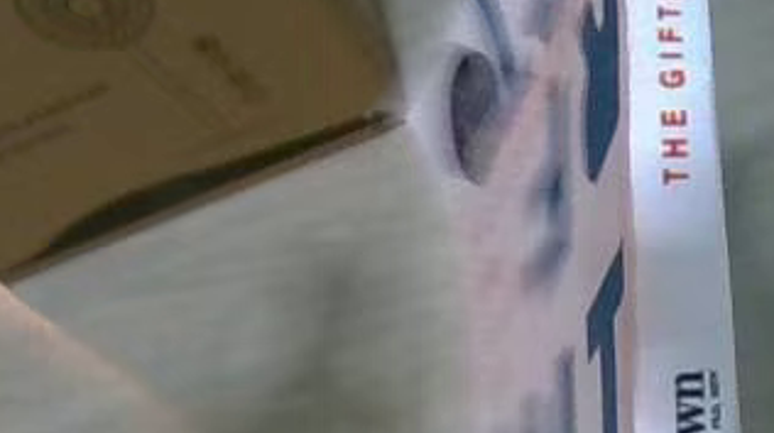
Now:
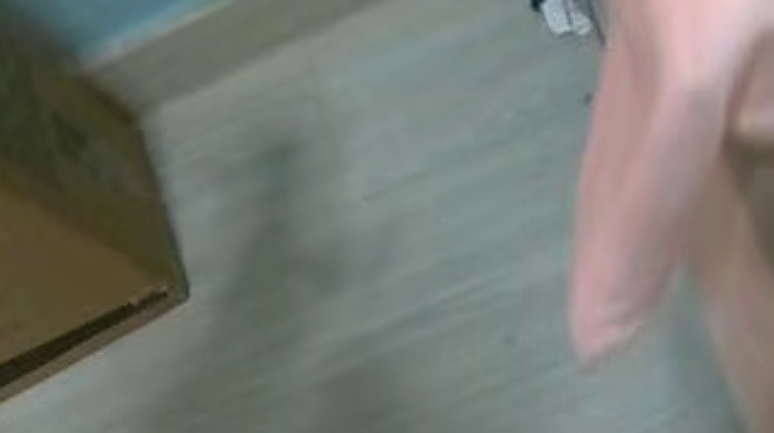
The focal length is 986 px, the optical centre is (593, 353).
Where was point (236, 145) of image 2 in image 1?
out of view
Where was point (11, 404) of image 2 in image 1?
[244, 195]
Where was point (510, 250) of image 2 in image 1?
hidden
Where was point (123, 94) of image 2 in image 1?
out of view
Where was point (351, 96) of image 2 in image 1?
out of view
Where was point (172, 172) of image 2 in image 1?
[400, 15]
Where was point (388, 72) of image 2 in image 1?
out of view
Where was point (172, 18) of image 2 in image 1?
out of view
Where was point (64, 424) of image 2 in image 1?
[292, 215]
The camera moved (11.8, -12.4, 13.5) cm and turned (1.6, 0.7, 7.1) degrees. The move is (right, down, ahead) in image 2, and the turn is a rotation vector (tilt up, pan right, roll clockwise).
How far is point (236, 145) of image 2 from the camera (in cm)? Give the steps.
Same point in image 1: out of view, so can't triangulate
Estimated depth ≈ 82.3 cm
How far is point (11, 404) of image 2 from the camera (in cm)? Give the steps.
Same point in image 1: (244, 195)
Lens distortion: small
With the camera's turn undone = (244, 195) rotated by (-1.6, -0.7, -7.1) degrees = (216, 267)
Shift in x = 216 − 11 = 205 px
Pixels from centre = 216 − 593 = -377 px
Depth = (focal length × move right − pixels from centre × move ahead) / shift = (986 × 11.8 − (-377) × 13.5) / 205 = (11634.8 − (-5089.5)) / 205 = 16724.3 / 205 = 81.6 cm
